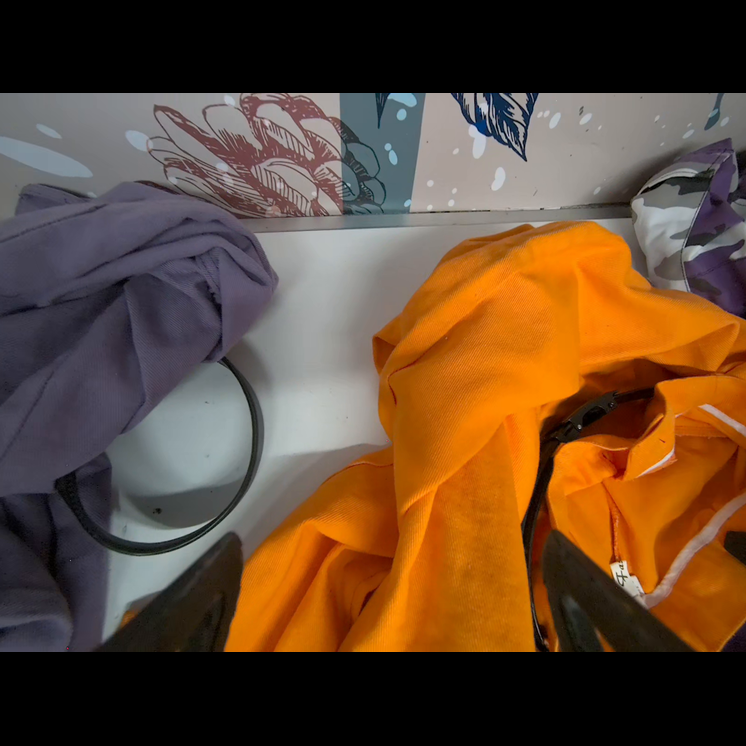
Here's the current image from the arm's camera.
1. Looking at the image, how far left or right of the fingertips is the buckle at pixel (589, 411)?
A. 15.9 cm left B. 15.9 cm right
B
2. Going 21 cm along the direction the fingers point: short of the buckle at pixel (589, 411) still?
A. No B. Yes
A
